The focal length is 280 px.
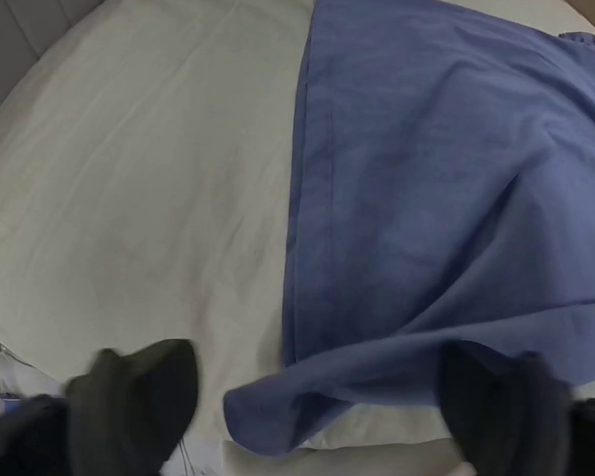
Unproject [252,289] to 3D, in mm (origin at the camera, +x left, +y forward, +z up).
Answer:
(24, 152, -28)

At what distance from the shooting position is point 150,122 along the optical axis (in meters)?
0.214

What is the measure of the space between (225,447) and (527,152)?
10.91 inches

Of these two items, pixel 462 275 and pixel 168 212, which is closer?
pixel 462 275

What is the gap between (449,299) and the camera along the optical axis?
0.131 meters

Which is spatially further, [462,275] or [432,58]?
[432,58]

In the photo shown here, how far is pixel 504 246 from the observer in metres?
0.136

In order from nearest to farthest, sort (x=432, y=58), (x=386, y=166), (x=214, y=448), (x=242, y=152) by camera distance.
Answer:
(x=214, y=448) < (x=386, y=166) < (x=242, y=152) < (x=432, y=58)

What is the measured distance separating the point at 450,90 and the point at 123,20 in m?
0.554

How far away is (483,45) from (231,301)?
351 mm

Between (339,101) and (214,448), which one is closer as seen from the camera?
(214,448)

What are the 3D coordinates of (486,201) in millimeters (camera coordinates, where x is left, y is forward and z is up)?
(-117, 148, 21)

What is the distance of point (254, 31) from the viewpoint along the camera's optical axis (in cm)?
25.8

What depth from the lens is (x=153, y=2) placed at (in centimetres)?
36.6

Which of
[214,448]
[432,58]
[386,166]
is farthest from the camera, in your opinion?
[432,58]

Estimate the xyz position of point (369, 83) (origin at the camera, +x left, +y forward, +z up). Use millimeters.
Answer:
(-57, 202, 125)

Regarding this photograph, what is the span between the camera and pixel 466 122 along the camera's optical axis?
0.580ft

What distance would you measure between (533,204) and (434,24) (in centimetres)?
25.2

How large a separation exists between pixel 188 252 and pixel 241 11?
0.327 m

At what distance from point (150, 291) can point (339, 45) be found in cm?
26.3

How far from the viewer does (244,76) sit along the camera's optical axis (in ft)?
0.737

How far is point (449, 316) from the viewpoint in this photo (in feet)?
0.421

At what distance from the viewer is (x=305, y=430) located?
0.117m
